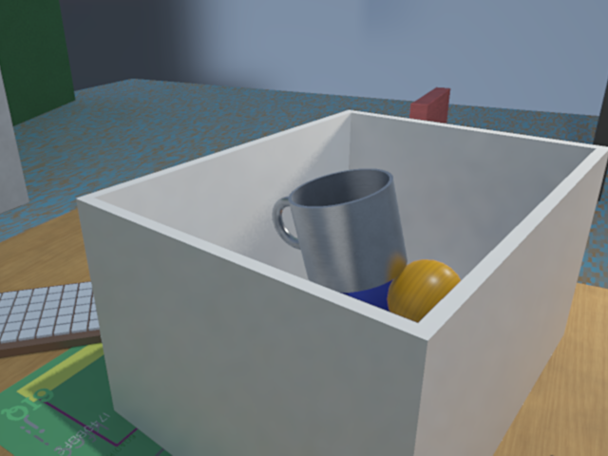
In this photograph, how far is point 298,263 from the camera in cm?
68.9

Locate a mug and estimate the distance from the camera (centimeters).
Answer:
(348, 230), 42.9 centimeters

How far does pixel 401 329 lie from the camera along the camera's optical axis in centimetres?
26.3

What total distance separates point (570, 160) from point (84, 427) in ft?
1.779

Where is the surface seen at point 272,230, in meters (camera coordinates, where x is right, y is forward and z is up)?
(-0.037, 0.625, -0.003)

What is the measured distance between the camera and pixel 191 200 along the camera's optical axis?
0.508 meters

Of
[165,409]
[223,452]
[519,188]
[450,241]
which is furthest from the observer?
[450,241]

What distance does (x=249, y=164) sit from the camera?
56.3 centimetres

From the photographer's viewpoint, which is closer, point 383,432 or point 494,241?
point 383,432

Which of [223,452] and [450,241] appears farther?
[450,241]

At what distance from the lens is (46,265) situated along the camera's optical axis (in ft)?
2.538

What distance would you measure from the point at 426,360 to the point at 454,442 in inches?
4.78

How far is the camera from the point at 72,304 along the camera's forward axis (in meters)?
0.647

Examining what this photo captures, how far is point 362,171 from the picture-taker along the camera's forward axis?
494mm

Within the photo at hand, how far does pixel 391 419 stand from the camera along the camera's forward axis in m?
0.286

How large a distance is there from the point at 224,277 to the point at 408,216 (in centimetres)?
40.9

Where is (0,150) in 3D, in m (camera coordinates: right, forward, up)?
(-1.459, 2.491, 0.373)

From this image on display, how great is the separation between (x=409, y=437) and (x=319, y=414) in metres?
0.060
